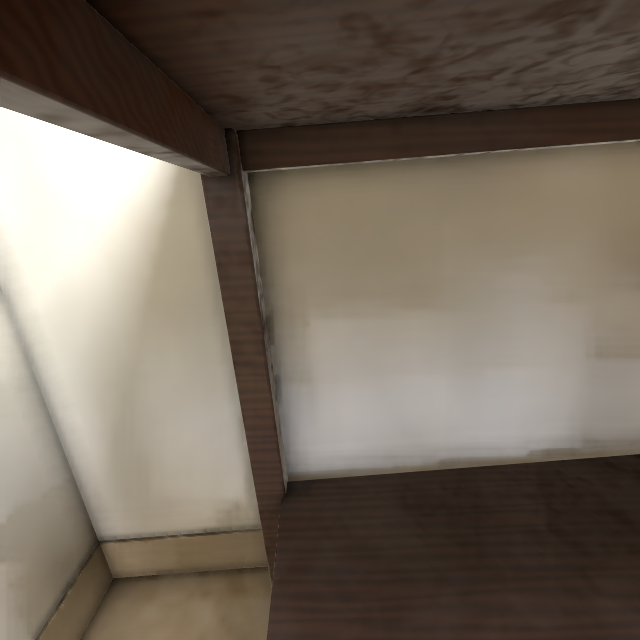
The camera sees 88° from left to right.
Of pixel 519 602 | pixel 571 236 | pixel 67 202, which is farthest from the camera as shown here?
pixel 571 236

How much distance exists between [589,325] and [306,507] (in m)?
0.501

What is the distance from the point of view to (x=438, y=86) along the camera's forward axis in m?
0.278

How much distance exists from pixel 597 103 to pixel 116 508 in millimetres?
901

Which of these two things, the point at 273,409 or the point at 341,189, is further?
the point at 273,409

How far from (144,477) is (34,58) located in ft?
2.019

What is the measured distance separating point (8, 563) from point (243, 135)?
624 mm

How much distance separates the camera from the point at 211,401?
52.4 cm

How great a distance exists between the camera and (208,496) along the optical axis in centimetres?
58.3

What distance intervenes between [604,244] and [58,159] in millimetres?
727

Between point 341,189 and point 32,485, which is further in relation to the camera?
point 32,485

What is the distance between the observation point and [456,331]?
496 millimetres

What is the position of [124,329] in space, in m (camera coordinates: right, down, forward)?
(-0.284, 0.014, 0.483)

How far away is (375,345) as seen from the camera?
19.69 inches

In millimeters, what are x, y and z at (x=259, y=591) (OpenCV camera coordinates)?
(-107, 481, 588)

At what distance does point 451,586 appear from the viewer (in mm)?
373

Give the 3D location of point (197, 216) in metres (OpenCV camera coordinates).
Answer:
(-0.161, -0.136, 0.437)

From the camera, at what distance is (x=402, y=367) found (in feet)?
1.682

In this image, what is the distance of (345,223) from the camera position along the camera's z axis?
1.456 ft

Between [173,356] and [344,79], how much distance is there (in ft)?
1.370

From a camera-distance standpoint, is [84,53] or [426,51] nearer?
[84,53]

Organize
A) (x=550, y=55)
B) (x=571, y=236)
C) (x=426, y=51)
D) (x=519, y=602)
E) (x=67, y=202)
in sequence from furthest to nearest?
(x=571, y=236)
(x=67, y=202)
(x=519, y=602)
(x=550, y=55)
(x=426, y=51)

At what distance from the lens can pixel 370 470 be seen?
0.573 m
